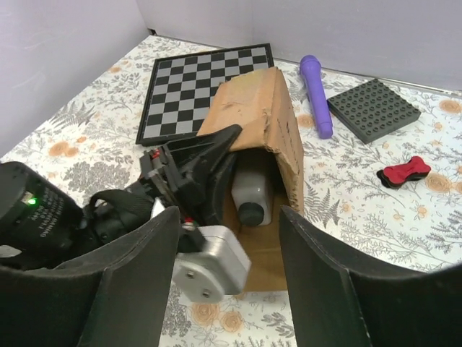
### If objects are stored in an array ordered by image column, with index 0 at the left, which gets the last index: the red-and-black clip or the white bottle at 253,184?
the red-and-black clip

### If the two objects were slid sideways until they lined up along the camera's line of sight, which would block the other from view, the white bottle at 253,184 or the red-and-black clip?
the white bottle

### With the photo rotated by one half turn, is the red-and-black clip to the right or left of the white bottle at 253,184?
left

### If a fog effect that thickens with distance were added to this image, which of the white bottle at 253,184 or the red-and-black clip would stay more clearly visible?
the white bottle

